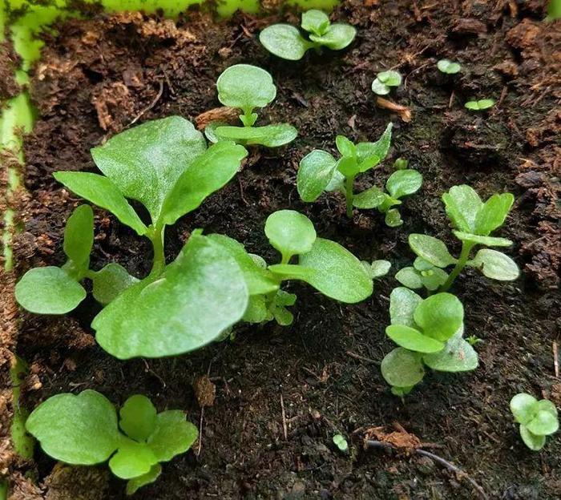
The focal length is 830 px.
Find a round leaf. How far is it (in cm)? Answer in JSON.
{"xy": [76, 427], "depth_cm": 11.0}
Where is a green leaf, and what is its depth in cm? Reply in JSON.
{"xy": [175, 305], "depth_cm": 10.1}
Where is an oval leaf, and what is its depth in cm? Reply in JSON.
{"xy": [49, 291], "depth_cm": 11.5}
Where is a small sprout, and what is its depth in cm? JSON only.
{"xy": [104, 436], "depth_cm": 11.1}
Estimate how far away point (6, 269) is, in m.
0.123
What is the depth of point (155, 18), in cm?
14.8
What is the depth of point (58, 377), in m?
0.120
